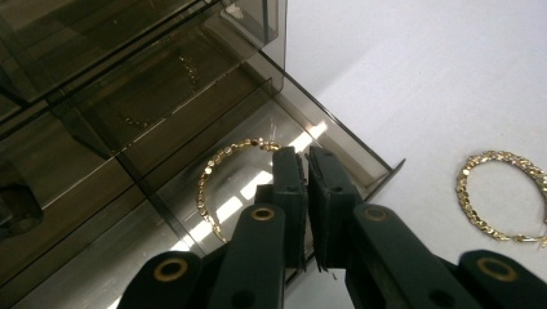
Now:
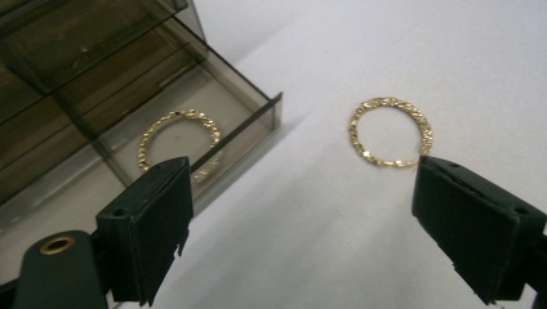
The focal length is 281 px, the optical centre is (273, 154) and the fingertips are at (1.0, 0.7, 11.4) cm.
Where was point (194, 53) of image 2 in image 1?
[270, 89]
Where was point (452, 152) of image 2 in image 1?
out of view
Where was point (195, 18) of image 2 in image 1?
[282, 49]
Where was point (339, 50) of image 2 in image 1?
[434, 86]
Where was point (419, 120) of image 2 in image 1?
[541, 181]
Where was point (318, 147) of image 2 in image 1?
[422, 212]
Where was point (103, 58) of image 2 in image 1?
[173, 114]
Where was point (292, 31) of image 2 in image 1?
[375, 60]
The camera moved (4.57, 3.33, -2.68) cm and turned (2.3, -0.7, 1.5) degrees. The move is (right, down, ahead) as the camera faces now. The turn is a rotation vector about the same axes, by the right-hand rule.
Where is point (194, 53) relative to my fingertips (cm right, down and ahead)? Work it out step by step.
Match in image 1: (270, 89)
Lens distortion: small
Without the rotation = (270, 89) rotated by (-2.3, 0.7, -1.5) degrees = (272, 101)
Disparity in x = 272 - 194 = 78 px
Pixels from centre = 272 - 273 = -1 px
Depth = (focal length * move right - pixels from centre * move ahead) / disparity = (281 * 4.57 - (-1) * (-2.68)) / 78 = (1284.17 - 2.68) / 78 = 1281.49 / 78 = 16.4 cm
Right of the camera = (x - centre x) * depth / focal length = (194 - 273) * 16.4 / 281 = -4.6 cm
Down from the camera = (y - centre y) * depth / focal length = (53 - 154) * 16.4 / 281 = -5.9 cm
From the fingertips = (right, down, depth) - fingertips = (-4.6, -5.9, 16.4) - (1.0, 0.7, 11.4) = (-5.6, -6.6, 5.0) cm
Would closing now pinch that exact spot? no
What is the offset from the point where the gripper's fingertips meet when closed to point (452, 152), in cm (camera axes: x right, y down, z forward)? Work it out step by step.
Match in image 1: out of view, so can't triangulate
Estimated depth ≈ 14.8 cm
Right of the camera = (x - centre x) * depth / focal length = (452 - 273) * 14.8 / 281 = 9.4 cm
Down from the camera = (y - centre y) * depth / focal length = (152 - 154) * 14.8 / 281 = -0.1 cm
From the fingertips = (right, down, depth) - fingertips = (9.4, -0.1, 14.8) - (1.0, 0.7, 11.4) = (8.4, -0.8, 3.4) cm
Would closing now pinch that exact spot? no
